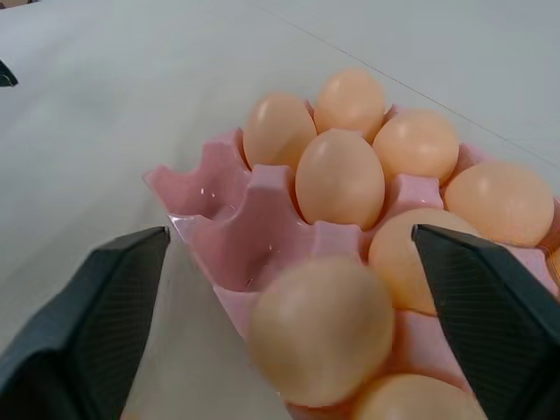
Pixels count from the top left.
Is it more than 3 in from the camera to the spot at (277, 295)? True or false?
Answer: True.
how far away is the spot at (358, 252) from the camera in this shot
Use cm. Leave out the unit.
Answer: 13.0
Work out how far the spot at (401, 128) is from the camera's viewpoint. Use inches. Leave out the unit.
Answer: 5.9
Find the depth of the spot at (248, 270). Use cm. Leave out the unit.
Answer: 15.3
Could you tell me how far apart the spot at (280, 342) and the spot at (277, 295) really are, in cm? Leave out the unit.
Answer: 1.3
